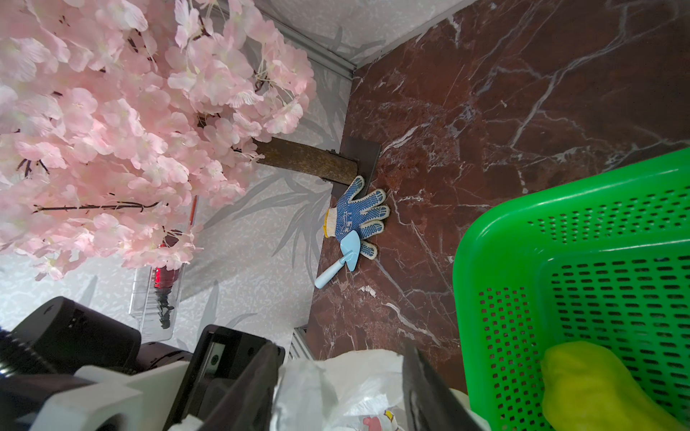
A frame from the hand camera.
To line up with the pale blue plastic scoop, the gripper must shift right.
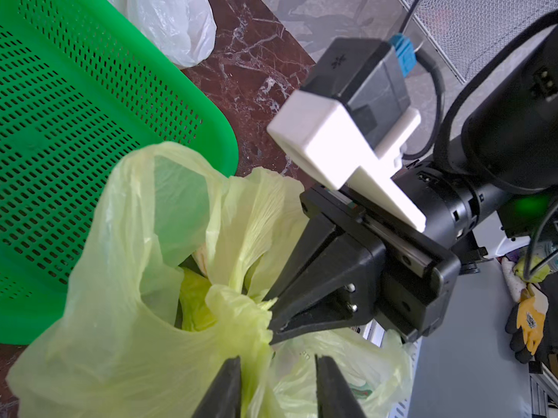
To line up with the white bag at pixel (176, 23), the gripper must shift left.
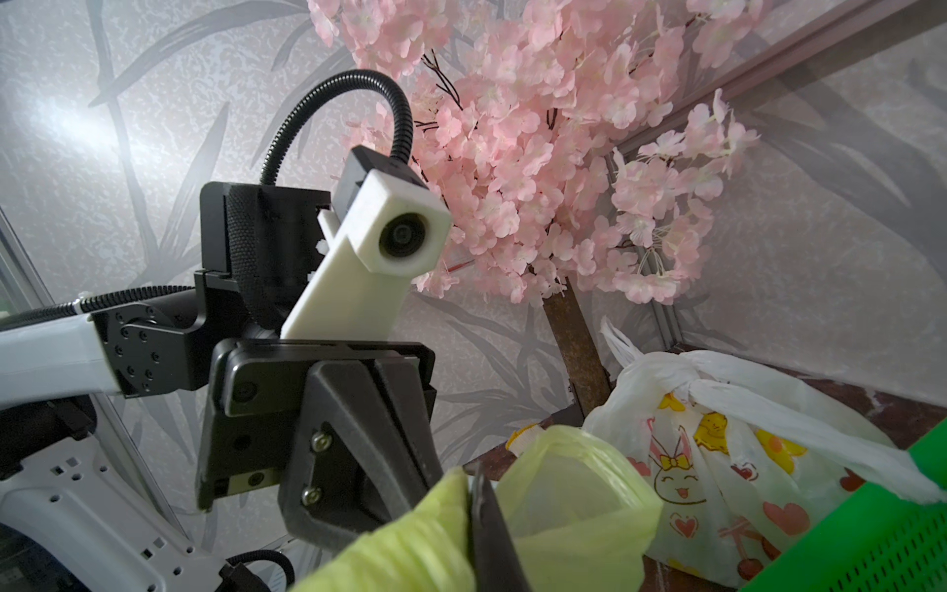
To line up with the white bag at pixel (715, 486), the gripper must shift right.
